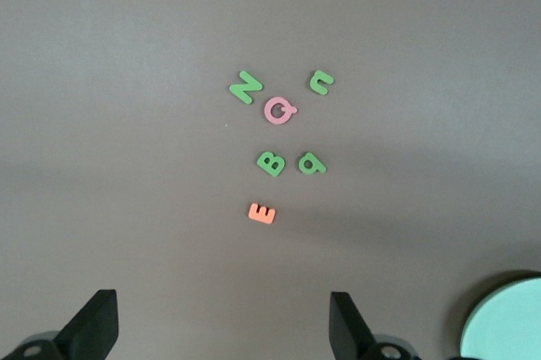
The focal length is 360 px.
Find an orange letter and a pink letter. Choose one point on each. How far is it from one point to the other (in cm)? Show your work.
Orange letter: at (262, 214), depth ≈ 46.5 cm
Pink letter: at (279, 113), depth ≈ 44.6 cm
Offset across the image ≈ 12.9 cm
Depth offset = 46.5 - 44.6 = 1.9 cm
Straight-line distance = √(offset across the image² + depth offset²) = √(12.9² + 1.9²) = 13.0 cm
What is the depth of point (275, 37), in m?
0.429
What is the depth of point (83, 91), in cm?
45.0
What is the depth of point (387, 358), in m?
0.101
